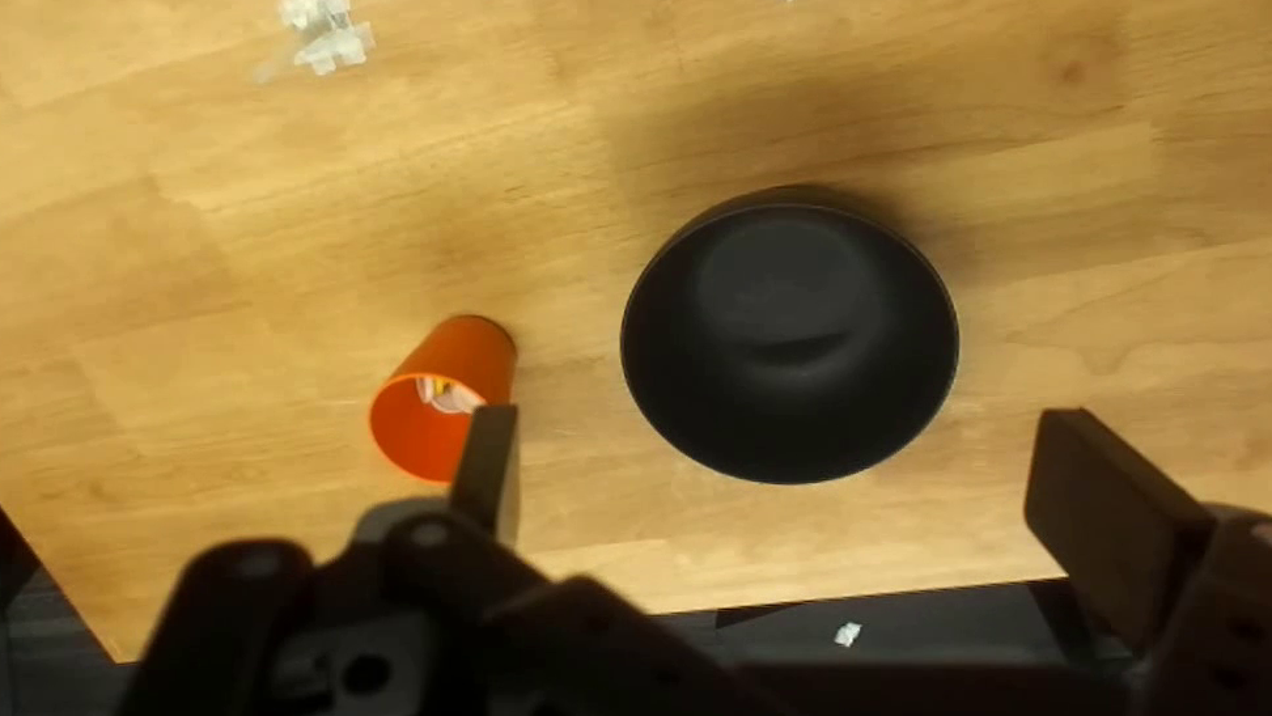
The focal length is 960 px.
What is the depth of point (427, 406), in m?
0.590
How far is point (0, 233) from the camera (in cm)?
61.6
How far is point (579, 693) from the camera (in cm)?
8.4
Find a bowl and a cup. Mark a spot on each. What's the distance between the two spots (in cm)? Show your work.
Bowl: at (791, 337), depth ≈ 55.7 cm
Cup: at (423, 428), depth ≈ 58.0 cm
Gap across the image ≈ 22.4 cm
Depth gap = 58.0 - 55.7 = 2.3 cm
Total distance = √(gap across the image² + depth gap²) = √(22.4² + 2.3²) = 22.5 cm
